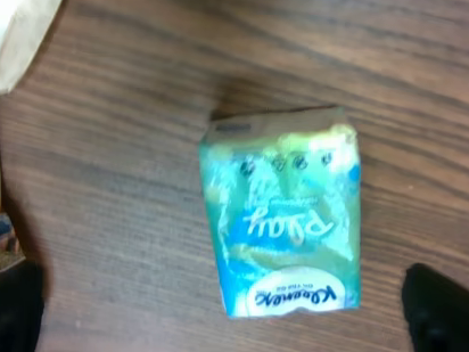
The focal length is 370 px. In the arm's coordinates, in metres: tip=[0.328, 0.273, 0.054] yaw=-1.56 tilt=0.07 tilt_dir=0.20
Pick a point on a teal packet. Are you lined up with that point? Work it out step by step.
Teal packet: pixel (279, 157)
Going straight down, the gripper lands at: (232, 242)
Error right in the picture ≈ 0.013 m
Error up in the picture ≈ 0.026 m
Picture right, in the arm's axes = (cos(yaw), sin(yaw)) = (cos(-1.56), sin(-1.56)) = (0.011, -1.000)
Picture up, in the arm's axes = (-sin(yaw), cos(yaw)) = (1.000, 0.011)
Move = error right · picture right + error up · picture up = 0.013 · (0.011, -1.000) + 0.026 · (1.000, 0.011) = (0.026, -0.013) m
New position = tip + move = (0.328, 0.273) + (0.026, -0.013) = (0.354, 0.260) m
Length of the move = √(0.026² + (-0.013)²) = 0.029 m
Lined up (within 0.02 m)? 0.029 ≥ 0.02, so no
